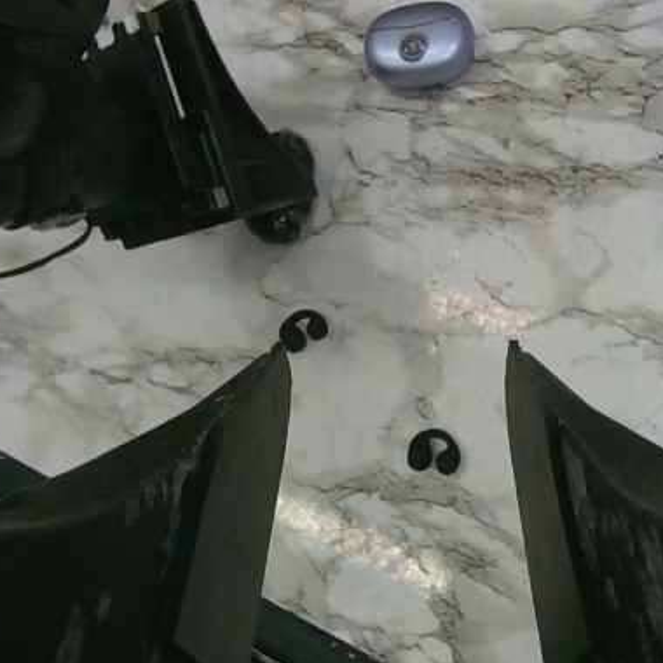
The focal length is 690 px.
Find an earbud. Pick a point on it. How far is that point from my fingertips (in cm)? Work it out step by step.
Where the fingertips would meet: at (395, 371), depth ≈ 14.9 cm
Earbud: at (421, 452), depth ≈ 34.9 cm
Ahead = object depth - fingertip depth = 34.9 - 14.9 = 20.0 cm
Right of the fingertips ≈ 0.5 cm
Down from the fingertips ≈ 6.8 cm
Total distance = sqrt(ahead^2 + right^2 + down^2) = sqrt(20.0^2 + 0.5^2 + 6.8^2) = 21.1 cm
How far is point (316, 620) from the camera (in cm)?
34.7
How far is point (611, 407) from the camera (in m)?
0.337
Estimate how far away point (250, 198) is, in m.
0.313
